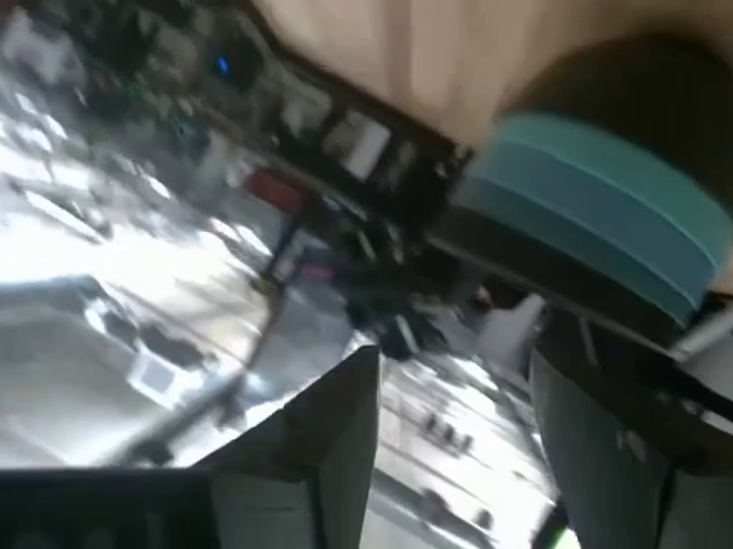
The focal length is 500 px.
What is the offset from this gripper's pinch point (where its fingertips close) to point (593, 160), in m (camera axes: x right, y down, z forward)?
(0.082, -0.070, 0.108)

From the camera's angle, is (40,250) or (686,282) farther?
(40,250)

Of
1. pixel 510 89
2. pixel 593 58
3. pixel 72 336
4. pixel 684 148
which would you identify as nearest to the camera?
pixel 684 148

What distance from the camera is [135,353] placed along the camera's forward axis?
151.24 inches

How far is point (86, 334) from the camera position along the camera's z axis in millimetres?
3750

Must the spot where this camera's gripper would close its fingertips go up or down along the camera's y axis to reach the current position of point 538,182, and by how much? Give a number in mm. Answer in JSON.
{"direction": "up", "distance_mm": 62}

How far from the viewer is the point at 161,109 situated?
446.4cm

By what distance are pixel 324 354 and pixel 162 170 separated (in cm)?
381.8

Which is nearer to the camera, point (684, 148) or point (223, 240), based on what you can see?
point (684, 148)

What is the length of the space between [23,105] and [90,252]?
4.228ft

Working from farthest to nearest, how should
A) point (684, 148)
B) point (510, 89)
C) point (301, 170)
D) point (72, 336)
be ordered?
1. point (72, 336)
2. point (301, 170)
3. point (510, 89)
4. point (684, 148)

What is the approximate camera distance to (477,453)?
4304mm

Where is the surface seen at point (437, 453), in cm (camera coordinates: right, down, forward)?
(63.0, 158.2, 433.3)

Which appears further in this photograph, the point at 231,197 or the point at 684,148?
the point at 231,197

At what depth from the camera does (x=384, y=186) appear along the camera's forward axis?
1.113 m

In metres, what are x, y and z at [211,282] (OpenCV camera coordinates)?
(-1.435, 0.079, 4.776)

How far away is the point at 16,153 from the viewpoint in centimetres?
437.9

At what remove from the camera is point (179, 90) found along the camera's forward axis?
4451 mm

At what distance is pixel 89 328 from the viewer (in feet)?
12.596

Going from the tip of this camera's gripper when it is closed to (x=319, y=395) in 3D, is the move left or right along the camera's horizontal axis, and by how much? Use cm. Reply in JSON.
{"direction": "left", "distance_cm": 2.7}

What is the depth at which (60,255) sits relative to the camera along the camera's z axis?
14.684 ft

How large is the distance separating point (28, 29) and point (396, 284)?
492.8 cm

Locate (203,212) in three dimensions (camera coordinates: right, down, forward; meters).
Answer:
(-1.480, -0.567, 4.699)

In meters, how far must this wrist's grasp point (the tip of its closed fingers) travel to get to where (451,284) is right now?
0.592

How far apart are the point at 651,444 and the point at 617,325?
184mm

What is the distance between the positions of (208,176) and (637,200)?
4.780 m

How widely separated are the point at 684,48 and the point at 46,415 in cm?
345.3
